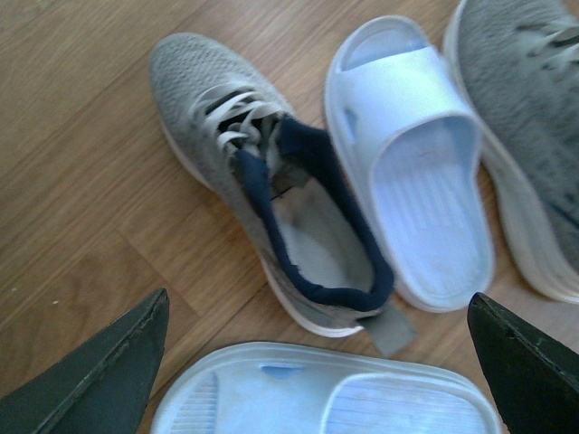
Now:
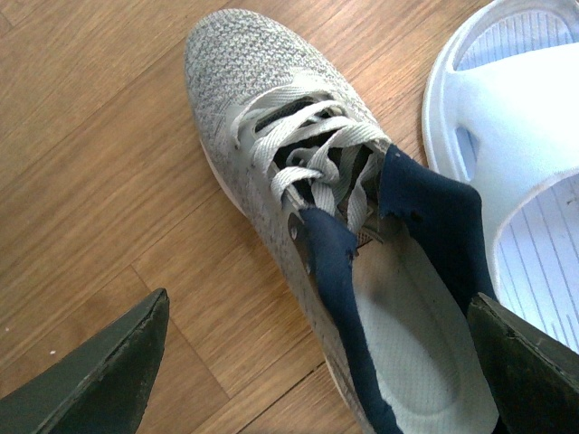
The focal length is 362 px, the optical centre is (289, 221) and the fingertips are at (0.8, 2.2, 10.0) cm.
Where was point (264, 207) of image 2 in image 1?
[213, 162]
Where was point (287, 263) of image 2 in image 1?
[231, 195]
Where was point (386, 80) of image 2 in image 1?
[299, 80]
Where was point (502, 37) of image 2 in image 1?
[372, 48]
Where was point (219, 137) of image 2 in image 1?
[180, 121]
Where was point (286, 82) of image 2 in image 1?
[224, 82]
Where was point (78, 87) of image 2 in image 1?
[58, 95]
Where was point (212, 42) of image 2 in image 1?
[169, 56]
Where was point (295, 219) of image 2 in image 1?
[232, 160]
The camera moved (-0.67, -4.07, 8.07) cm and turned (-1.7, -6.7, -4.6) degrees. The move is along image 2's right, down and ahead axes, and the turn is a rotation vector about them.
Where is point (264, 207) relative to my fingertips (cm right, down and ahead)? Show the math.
Same point in image 1: (213, 162)
Lens distortion: small
Without the rotation = (213, 162) rotated by (1.7, 6.7, 4.6) degrees = (261, 148)
Parallax in y = 148 - 207 = -59 px
Pixels from centre = 148 - 221 = -73 px
Depth = (focal length × move down - pixels from centre × move ahead) / parallax = (362 × (-4.07) - (-73) × 8.07) / (-59) = (-1473.34 - (-589.11)) / (-59) = -884.23 / (-59) = 15.0 cm
Right of the camera = (x - centre x) × depth / focal length = (264 - 289) × 15.0 / 362 = -1.0 cm
Down from the camera = (y - centre y) × depth / focal length = (207 - 221) × 15.0 / 362 = -0.6 cm
Offset = (right, down, depth) - fingertips = (-1.0, -0.6, 15.0) - (0.8, 2.2, 10.0) = (-1.8, -2.8, 5.0) cm
Would closing now pinch that exact spot? no
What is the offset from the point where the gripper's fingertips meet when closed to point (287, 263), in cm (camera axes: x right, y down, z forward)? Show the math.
Same point in image 1: (231, 195)
Lens distortion: small
Without the rotation = (231, 195) rotated by (1.7, 6.7, 4.6) degrees = (276, 182)
Parallax in y = 182 - 263 = -81 px
Pixels from centre = 182 - 221 = -39 px
Depth = (focal length × move down - pixels from centre × move ahead) / parallax = (362 × (-4.07) - (-39) × 8.07) / (-81) = (-1473.34 - (-314.73)) / (-81) = -1158.61 / (-81) = 14.3 cm
Right of the camera = (x - centre x) × depth / focal length = (287 - 289) × 14.3 / 362 = -0.1 cm
Down from the camera = (y - centre y) × depth / focal length = (263 - 221) × 14.3 / 362 = 1.7 cm
Offset = (right, down, depth) - fingertips = (-0.1, 1.7, 14.3) - (0.8, 2.2, 10.0) = (-0.9, -0.5, 4.3) cm
Would closing now pinch that exact spot? no
